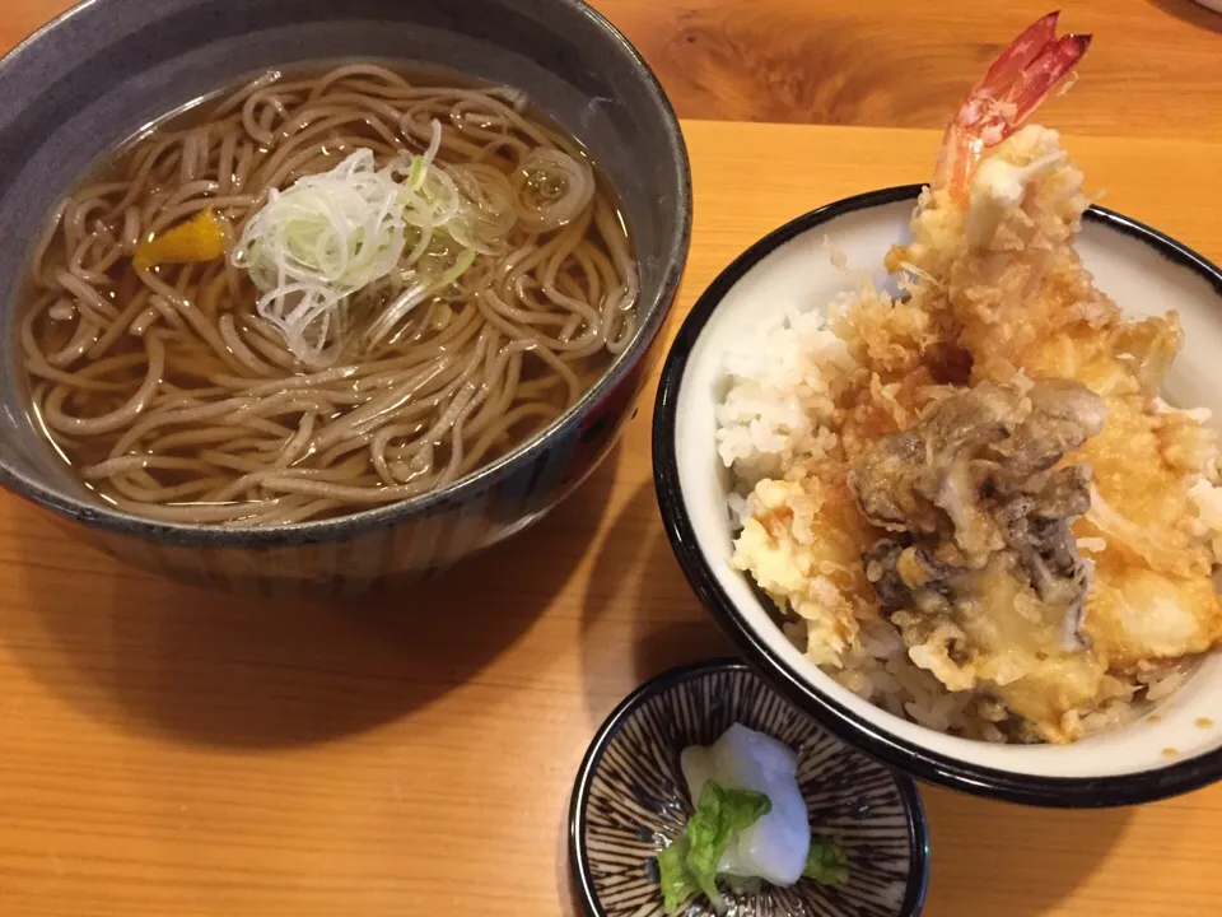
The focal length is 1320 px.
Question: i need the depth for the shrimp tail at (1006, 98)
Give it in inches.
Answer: Maybe 11.6 in.

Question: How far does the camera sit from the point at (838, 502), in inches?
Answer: I'd estimate 10.7 in.

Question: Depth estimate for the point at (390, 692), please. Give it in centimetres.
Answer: I'd estimate 30.4 cm.

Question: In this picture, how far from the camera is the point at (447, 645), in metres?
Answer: Looks like 0.310 m.

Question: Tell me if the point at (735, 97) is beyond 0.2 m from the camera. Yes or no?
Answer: Yes.

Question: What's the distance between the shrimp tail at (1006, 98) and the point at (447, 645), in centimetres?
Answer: They're about 17.8 cm apart.

